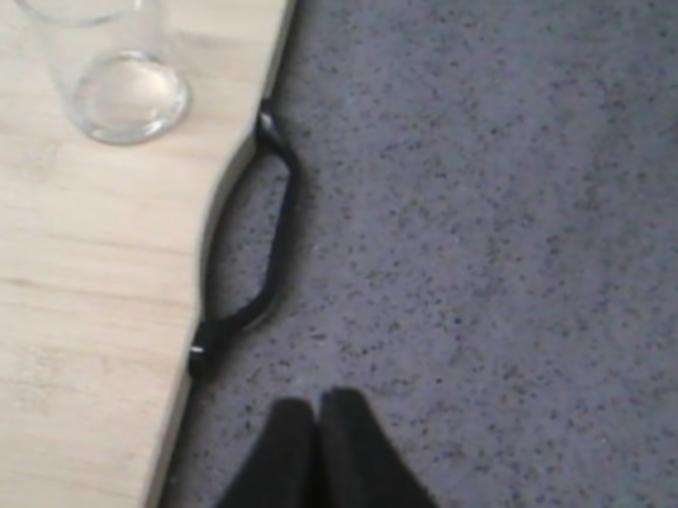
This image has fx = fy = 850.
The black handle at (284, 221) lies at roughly 29.5 cm from the camera.
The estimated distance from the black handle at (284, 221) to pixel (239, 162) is 3.3 cm.
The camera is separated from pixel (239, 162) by 31.1 cm.
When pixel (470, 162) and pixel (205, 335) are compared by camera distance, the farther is pixel (470, 162).
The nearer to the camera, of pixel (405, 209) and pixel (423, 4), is pixel (405, 209).
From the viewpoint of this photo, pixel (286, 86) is 34.7 cm away.
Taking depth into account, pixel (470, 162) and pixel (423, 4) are 9.2 cm apart.
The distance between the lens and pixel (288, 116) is 33.8 cm.
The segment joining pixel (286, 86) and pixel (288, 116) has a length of 1.6 cm.
